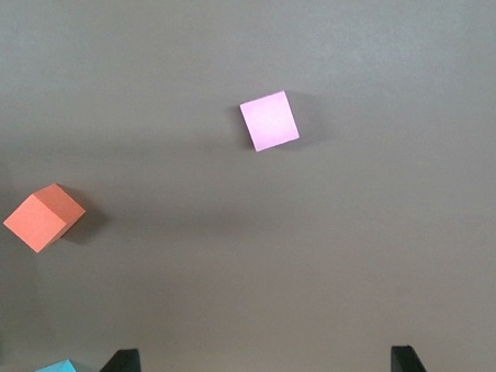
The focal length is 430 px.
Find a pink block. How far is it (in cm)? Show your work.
Location: (267, 114)
Edge pixels: (262, 97), (277, 144)
Size in the image = sqrt((277 - 262)^2 + (144 - 97)^2) = 49 px
Actual size ≈ 6.2 cm
Depth = focal length * actual size / size in the image = 430 * 6.2 / 49 = 54.4 cm
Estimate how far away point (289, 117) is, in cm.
53.9
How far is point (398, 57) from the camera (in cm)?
58.0
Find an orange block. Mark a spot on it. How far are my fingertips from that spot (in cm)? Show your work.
Where the fingertips would meet: at (267, 352), depth ≈ 16.4 cm
Orange block: at (49, 212), depth ≈ 56.8 cm
Ahead = object depth - fingertip depth = 56.8 - 16.4 = 40.4 cm
Right of the fingertips ≈ -32.0 cm
Down from the fingertips ≈ -4.1 cm
Straight-line distance = sqrt(ahead^2 + right^2 + down^2) = sqrt(40.4^2 + (-32.0)^2 + (-4.1)^2) = 51.7 cm
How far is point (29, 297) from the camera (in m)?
0.667
